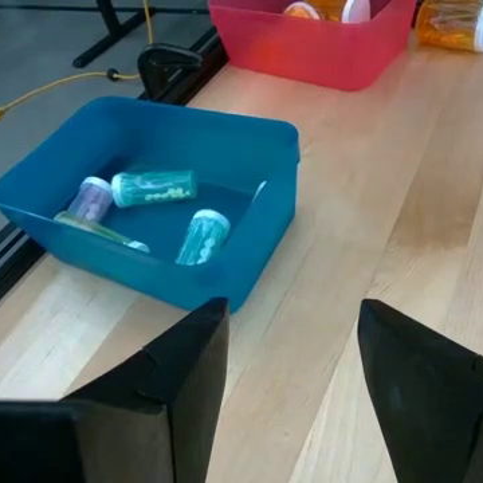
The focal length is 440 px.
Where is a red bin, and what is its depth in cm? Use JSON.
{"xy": [330, 54], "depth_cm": 40.0}
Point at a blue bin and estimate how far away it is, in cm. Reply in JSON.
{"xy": [125, 134], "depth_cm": 36.5}
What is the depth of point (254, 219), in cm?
25.2
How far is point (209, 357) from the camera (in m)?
0.083
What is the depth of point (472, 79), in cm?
39.9
